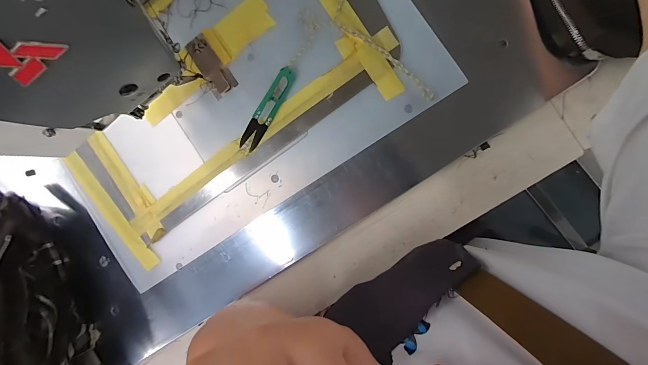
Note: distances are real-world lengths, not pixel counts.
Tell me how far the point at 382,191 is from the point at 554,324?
0.199m

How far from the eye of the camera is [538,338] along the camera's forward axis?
19.7 cm

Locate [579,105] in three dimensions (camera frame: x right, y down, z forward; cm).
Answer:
(27.3, -8.2, 31.8)

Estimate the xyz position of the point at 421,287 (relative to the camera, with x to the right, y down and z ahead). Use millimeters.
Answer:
(93, 100, 286)

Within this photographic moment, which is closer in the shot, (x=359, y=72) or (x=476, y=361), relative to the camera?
(x=476, y=361)

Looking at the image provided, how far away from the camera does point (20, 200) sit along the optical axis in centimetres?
43.1

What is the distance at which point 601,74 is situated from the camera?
12.21 inches

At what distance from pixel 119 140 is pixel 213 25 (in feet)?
0.846

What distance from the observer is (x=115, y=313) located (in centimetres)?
41.9

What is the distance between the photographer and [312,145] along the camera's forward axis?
36.1 cm

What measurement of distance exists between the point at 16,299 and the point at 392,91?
0.492m

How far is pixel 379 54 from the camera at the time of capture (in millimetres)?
335

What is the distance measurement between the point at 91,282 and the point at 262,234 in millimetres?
267

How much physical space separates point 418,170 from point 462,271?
126 mm

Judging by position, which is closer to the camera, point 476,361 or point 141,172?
point 476,361

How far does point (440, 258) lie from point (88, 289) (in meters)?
0.471

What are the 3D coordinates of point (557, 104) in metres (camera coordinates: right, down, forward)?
(0.253, -0.084, 0.323)

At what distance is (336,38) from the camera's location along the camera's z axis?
13.52 inches

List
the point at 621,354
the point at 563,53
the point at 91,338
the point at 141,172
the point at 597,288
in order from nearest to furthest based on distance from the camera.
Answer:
1. the point at 621,354
2. the point at 597,288
3. the point at 563,53
4. the point at 91,338
5. the point at 141,172

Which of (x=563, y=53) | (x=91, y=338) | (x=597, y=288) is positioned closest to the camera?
(x=597, y=288)

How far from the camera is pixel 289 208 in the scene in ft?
1.222

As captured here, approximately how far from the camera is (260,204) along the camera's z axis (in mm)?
375

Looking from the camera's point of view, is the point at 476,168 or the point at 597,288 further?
the point at 476,168
